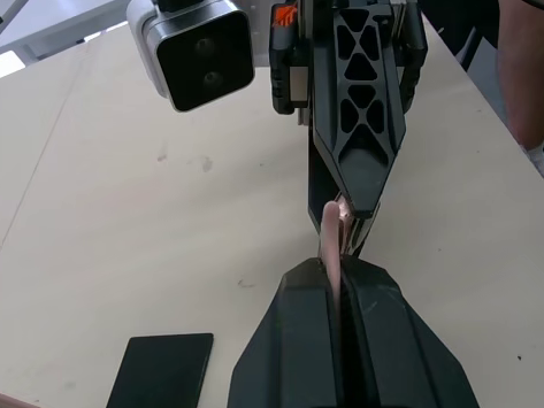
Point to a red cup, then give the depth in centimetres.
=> I can't spot any red cup.
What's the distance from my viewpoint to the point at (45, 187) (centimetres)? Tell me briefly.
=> Approximately 45.2 centimeters.
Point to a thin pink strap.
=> (331, 235)
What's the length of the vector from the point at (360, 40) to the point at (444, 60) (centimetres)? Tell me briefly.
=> Best guess: 23.5 centimeters.
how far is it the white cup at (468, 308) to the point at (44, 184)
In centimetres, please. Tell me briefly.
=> No white cup in view, so I can't say.
